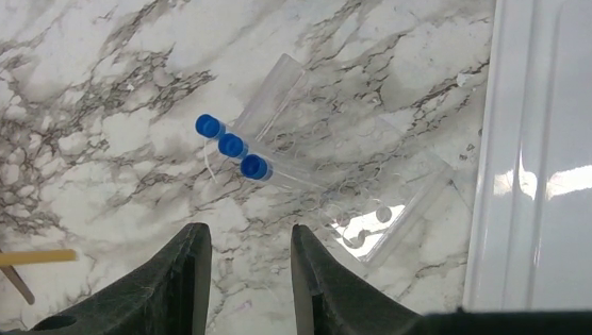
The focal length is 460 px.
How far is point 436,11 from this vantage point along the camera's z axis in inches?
12.39

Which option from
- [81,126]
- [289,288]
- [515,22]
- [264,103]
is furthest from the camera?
[81,126]

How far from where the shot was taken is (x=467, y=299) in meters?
0.275

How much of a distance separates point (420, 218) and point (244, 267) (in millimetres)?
130

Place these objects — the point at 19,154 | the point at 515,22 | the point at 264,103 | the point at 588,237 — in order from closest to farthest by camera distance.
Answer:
the point at 588,237 < the point at 515,22 < the point at 264,103 < the point at 19,154

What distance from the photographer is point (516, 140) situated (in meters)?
0.281

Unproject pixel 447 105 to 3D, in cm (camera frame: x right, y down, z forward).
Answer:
(9.6, -3.9, 30.2)

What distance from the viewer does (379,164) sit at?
31.2cm

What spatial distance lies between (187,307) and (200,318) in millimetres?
21

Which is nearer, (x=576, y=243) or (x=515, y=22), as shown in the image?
(x=576, y=243)

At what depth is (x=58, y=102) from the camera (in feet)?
1.473

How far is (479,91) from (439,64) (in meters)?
0.032

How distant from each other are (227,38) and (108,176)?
163mm

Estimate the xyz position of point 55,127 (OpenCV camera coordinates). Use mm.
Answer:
(-239, -40, 445)

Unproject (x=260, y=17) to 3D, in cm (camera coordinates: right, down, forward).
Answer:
(-2.9, -12.0, 37.0)

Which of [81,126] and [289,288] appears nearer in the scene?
[289,288]

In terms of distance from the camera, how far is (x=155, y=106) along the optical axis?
1.302ft

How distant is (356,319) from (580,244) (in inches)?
9.23

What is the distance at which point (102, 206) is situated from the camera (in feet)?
1.322

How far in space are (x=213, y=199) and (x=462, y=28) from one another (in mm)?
213

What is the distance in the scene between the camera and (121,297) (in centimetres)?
8.5

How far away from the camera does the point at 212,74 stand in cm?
37.9

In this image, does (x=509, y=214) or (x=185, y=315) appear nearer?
(x=185, y=315)
